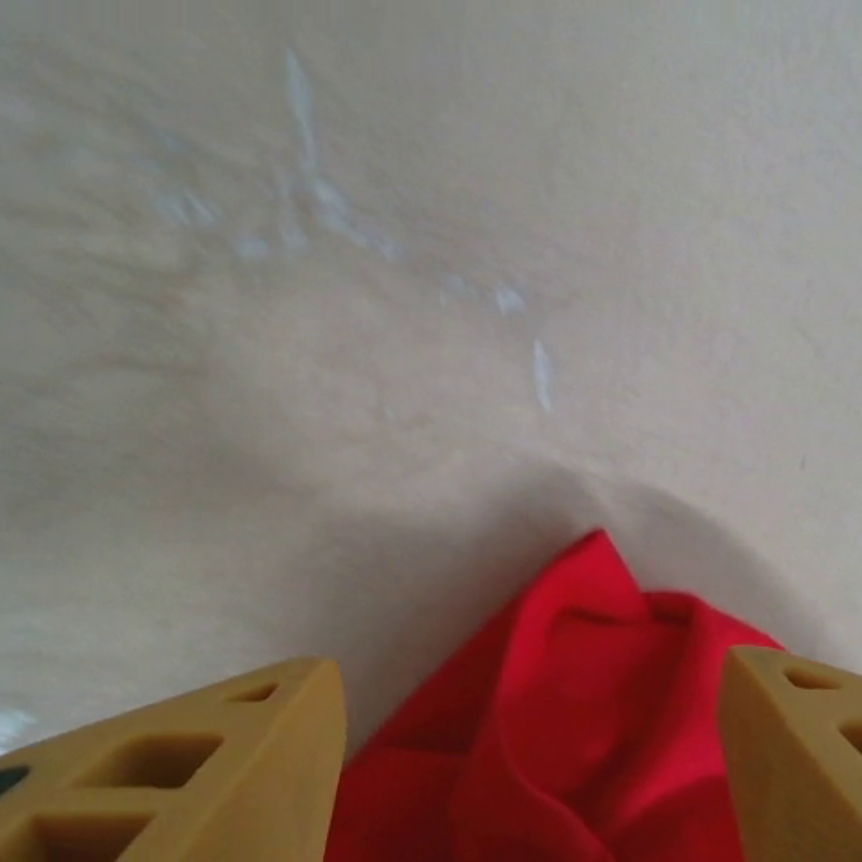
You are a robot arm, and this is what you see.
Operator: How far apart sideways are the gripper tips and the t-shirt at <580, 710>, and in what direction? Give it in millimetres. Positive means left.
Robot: -11
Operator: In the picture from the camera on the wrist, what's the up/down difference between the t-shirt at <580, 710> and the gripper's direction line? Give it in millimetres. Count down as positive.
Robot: 37
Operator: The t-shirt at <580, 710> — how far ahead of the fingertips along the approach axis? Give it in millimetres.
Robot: 29
